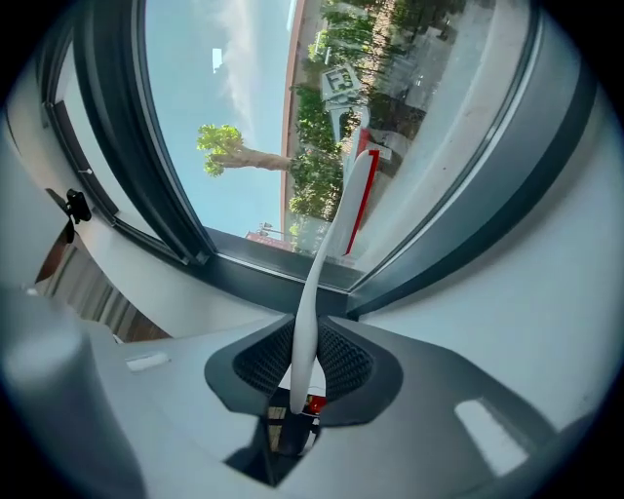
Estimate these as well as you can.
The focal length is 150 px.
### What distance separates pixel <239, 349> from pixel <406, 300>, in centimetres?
Approx. 33.1 cm.

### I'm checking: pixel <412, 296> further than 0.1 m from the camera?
Yes.

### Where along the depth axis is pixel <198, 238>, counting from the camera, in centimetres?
Approx. 46.1 cm.

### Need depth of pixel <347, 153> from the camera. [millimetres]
Approx. 199 mm.

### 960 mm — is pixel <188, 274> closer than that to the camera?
Yes.

